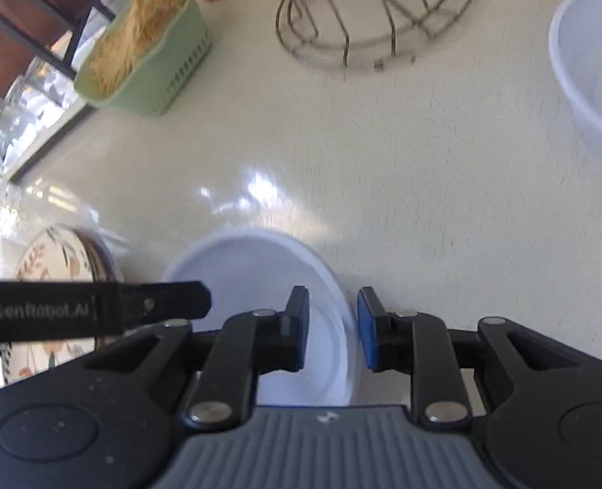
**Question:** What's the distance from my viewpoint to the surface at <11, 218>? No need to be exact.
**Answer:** 46 cm

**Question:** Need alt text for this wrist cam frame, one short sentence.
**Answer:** A black robot gripper closing around the rim of a white bowl on a pale, shiny surface.

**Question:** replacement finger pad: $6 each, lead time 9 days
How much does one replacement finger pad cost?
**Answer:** $6

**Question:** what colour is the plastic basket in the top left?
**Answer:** light green

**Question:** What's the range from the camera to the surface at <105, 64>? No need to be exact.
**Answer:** 32 cm

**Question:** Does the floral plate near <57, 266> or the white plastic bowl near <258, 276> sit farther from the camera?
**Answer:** The floral plate

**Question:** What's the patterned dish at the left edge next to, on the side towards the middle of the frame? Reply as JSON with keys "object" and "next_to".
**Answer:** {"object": "patterned dish", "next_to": "white bowl"}

